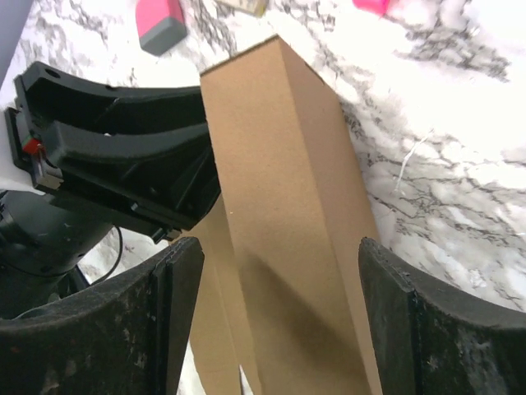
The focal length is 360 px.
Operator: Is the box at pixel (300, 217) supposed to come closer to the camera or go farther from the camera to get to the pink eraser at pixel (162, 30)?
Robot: farther
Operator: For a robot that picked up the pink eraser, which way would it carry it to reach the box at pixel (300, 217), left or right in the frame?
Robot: right
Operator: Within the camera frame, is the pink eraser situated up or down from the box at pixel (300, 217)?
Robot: up
